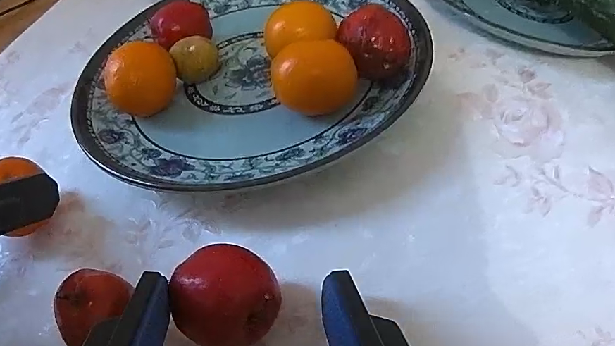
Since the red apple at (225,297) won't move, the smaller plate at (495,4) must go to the left in the image to meet it.
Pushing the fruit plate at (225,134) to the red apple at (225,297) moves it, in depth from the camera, closer
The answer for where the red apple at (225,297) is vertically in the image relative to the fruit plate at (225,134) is down.
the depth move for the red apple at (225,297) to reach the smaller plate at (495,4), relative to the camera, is farther
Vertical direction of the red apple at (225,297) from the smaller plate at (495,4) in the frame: down
